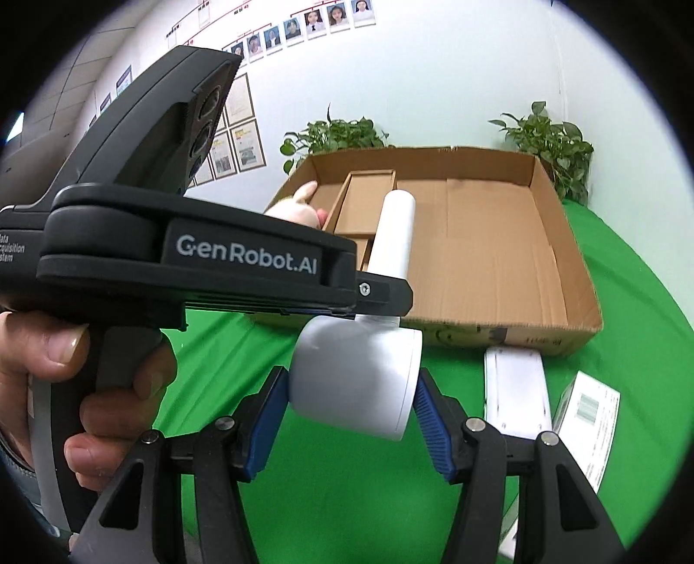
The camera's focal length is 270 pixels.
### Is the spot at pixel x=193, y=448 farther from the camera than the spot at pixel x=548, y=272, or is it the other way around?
The spot at pixel x=548, y=272

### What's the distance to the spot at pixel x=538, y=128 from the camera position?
Around 24.8 in

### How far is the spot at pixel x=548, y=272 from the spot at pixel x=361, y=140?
Around 36.2 in

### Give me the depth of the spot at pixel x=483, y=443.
Around 2.5 in

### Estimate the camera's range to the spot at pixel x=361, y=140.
Around 36.9 in

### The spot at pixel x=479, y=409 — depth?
Around 7.9 in

